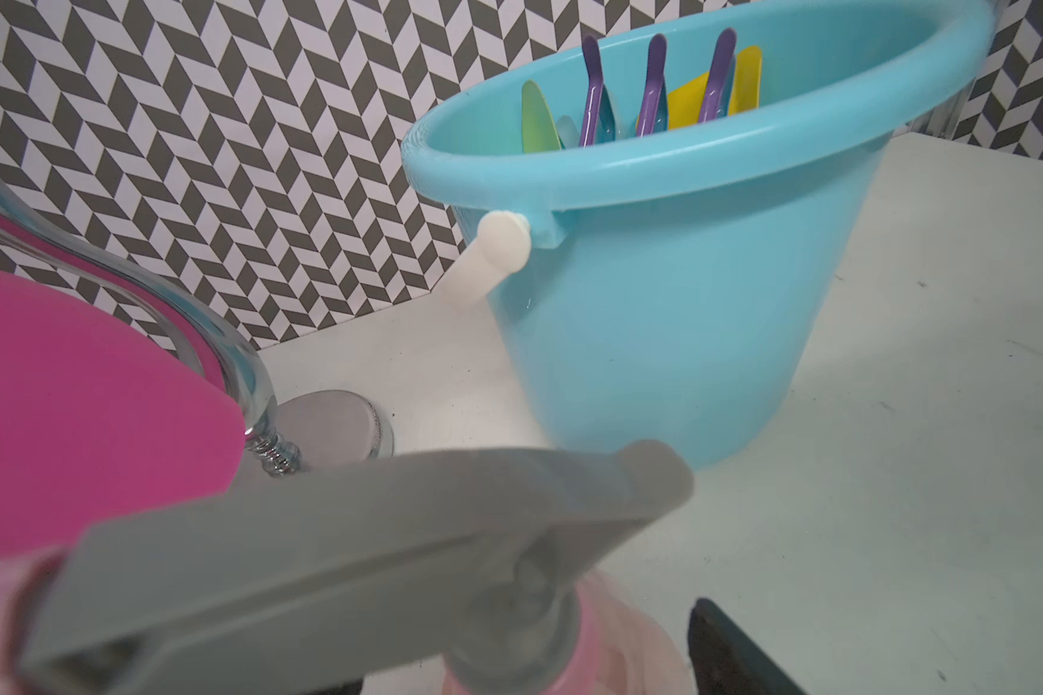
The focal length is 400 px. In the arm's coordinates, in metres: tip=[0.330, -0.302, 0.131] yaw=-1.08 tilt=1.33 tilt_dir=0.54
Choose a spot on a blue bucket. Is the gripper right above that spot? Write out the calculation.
Blue bucket: pixel (656, 314)
Where the gripper would land: (494, 599)
Gap right in the image: about 0.062 m
Gap up in the image: about 0.086 m
Image right, in the arm's axes = (cos(yaw), sin(yaw)) = (cos(-1.08), sin(-1.08)) = (0.471, -0.882)
Image up, in the arm's axes = (-sin(yaw), cos(yaw)) = (0.882, 0.471)
Move = gap right * image right + gap up * image up = 0.062 * (0.471, -0.882) + 0.086 * (0.882, 0.471) = (0.105, -0.014) m
New position = tip + move = (0.330, -0.302) + (0.105, -0.014) = (0.435, -0.316) m
Length of the move = sqrt(0.105^2 + (-0.014)^2) = 0.106 m
Lined up (within 0.02 m)? 0.106 >= 0.02, so no
